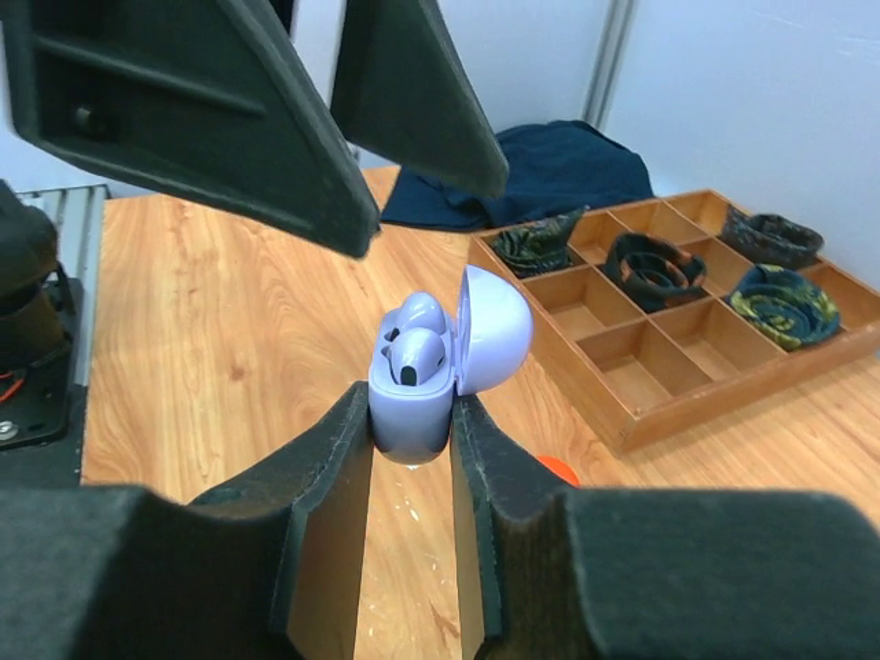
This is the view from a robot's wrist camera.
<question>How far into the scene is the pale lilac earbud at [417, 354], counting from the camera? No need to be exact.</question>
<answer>Approx. 12 cm.</answer>
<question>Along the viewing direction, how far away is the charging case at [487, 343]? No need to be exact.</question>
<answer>Approx. 12 cm.</answer>
